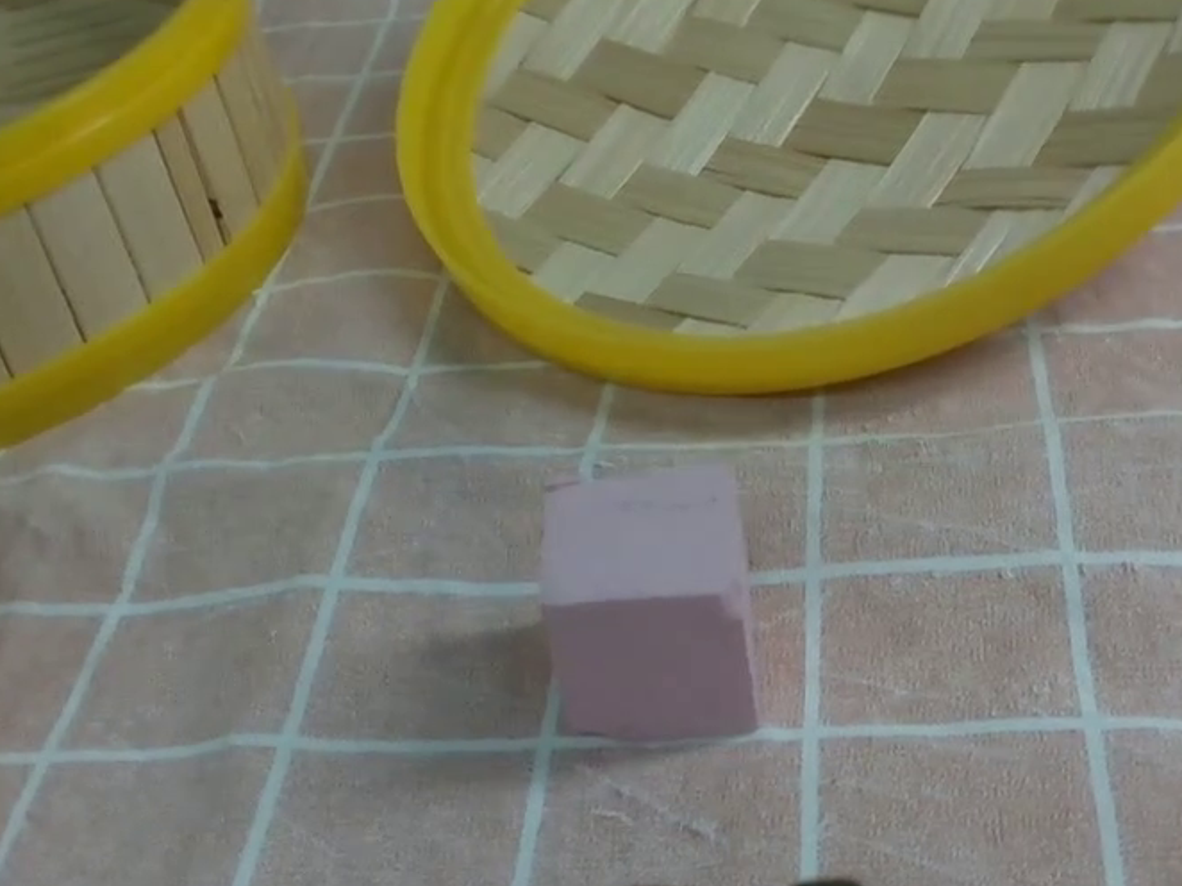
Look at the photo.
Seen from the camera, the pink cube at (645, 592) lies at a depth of twenty-six centimetres.
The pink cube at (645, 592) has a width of three centimetres.
